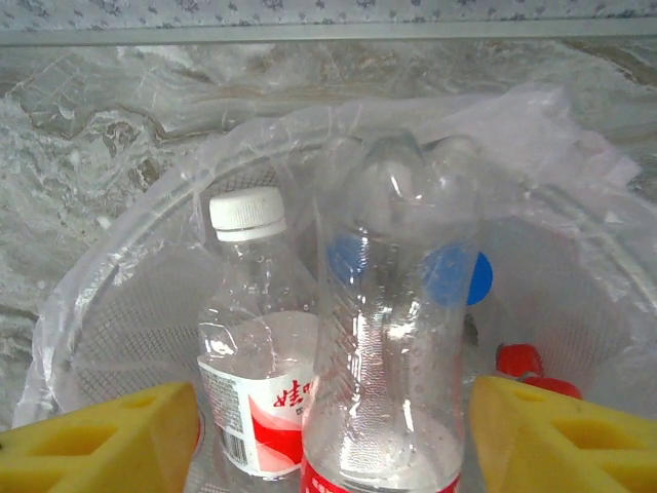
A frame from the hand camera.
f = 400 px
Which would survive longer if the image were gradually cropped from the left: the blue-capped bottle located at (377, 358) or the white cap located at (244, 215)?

The blue-capped bottle

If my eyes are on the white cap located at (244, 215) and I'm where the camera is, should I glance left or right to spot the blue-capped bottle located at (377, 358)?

Right

